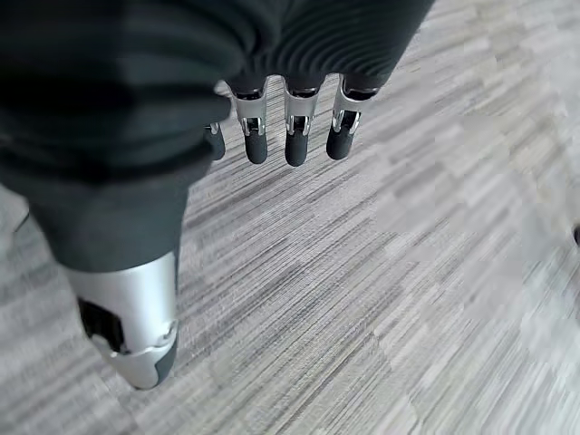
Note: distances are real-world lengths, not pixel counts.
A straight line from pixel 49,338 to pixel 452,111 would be 940 millimetres long.
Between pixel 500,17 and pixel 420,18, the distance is 1215 millimetres.
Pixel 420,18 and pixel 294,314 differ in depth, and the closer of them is pixel 420,18.
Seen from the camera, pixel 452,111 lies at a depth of 741 millimetres.
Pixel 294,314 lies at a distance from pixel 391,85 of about 559 millimetres.
